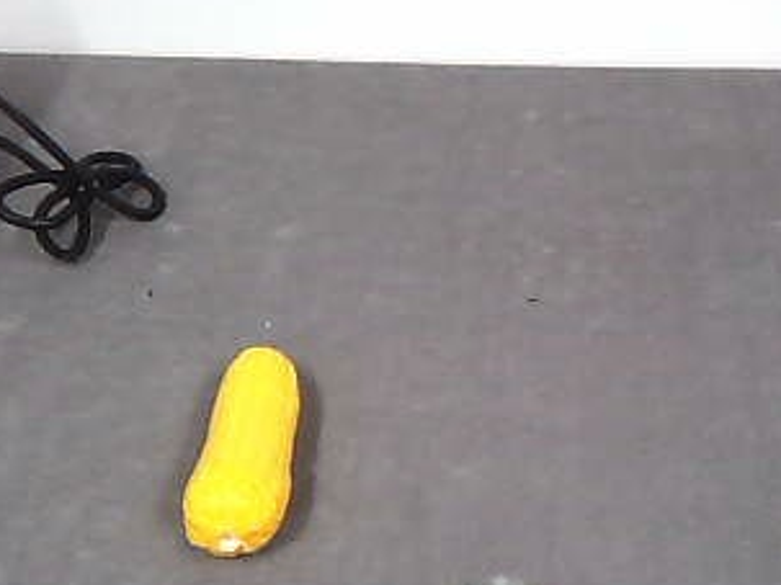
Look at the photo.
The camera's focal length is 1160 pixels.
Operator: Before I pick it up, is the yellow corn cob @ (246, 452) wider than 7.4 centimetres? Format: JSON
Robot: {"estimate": false}
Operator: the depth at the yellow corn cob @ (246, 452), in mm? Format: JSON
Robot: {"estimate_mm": 535}
